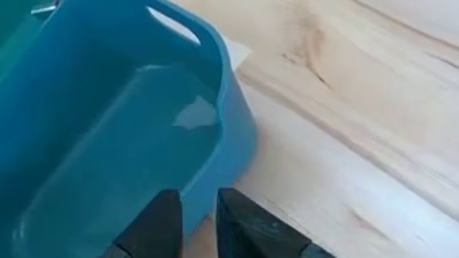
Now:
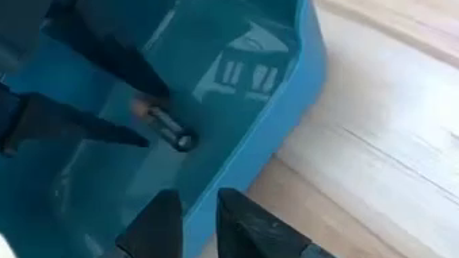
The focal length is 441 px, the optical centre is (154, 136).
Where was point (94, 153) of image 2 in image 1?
[51, 199]
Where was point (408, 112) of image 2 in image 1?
[318, 189]
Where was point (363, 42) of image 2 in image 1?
[288, 124]
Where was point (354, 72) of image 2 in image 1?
[278, 149]
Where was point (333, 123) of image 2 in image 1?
[259, 192]
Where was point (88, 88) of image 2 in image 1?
[52, 140]
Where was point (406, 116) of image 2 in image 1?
[317, 192]
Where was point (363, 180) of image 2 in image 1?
hidden
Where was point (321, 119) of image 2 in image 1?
[249, 187]
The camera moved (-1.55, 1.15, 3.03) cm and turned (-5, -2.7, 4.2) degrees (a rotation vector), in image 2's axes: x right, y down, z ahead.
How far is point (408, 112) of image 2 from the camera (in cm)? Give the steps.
Same point in image 1: (318, 189)
Lens distortion: small
Without the rotation = (318, 189) rotated by (5, 2.7, -4.2) degrees = (343, 138)
Parallax in x = 343 - 408 = -65 px
Pixels from centre = 343 - 154 = 189 px
Depth = (focal length * move right - pixels from centre * move ahead) / parallax = (441 * (-1.55) - 189 * 3.03) / (-65) = (-683.55 - 572.67) / (-65) = -1256.22 / (-65) = 19.3 cm
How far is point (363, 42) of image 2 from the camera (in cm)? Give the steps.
Same point in image 1: (288, 124)
Lens distortion: small
Without the rotation = (288, 124) rotated by (5, 2.7, -4.2) degrees = (309, 74)
Parallax in x = 309 - 363 = -54 px
Pixels from centre = 309 - 154 = 155 px
Depth = (focal length * move right - pixels from centre * move ahead) / parallax = (441 * (-1.55) - 155 * 3.03) / (-54) = (-683.55 - 469.65) / (-54) = -1153.2 / (-54) = 21.4 cm
